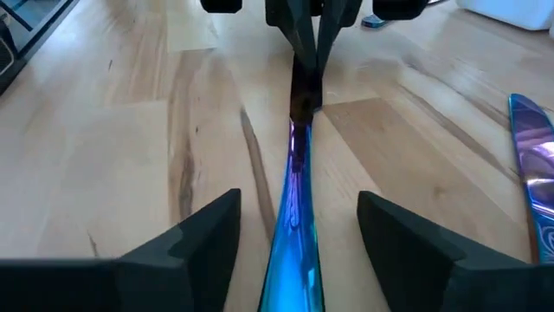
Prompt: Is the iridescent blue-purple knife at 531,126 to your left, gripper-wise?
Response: No.

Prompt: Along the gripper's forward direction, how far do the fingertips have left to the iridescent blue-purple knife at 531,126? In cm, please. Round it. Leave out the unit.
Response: 5

